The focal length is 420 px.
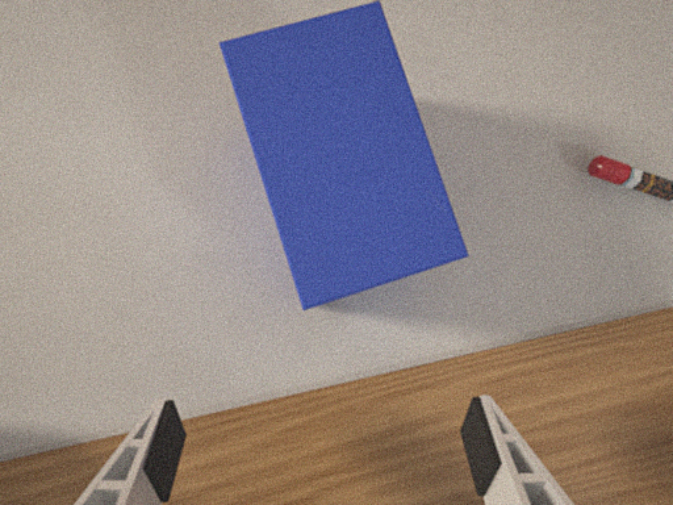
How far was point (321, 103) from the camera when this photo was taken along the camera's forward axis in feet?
0.352

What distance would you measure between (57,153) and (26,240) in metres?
0.033

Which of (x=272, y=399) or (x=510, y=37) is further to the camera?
(x=510, y=37)

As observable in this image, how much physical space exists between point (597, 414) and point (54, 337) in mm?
194

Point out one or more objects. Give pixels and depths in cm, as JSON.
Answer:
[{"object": "block", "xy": [342, 153], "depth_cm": 10.6}]

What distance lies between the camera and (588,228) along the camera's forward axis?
0.532 feet

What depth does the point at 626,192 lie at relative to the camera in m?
0.165

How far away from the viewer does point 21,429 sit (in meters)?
0.142

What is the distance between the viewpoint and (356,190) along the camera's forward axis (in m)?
0.106

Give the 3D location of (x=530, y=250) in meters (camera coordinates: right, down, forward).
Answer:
(0.073, -0.001, 0.160)

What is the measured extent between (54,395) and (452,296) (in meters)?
0.143

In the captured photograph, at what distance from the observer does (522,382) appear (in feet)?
0.500

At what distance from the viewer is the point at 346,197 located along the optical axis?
0.346 ft

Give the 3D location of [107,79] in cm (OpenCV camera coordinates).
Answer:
(-8.4, -6.4, 15.6)

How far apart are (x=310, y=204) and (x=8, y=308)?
0.118 meters

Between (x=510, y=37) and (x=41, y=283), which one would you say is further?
(x=510, y=37)

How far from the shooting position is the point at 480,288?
0.515 feet
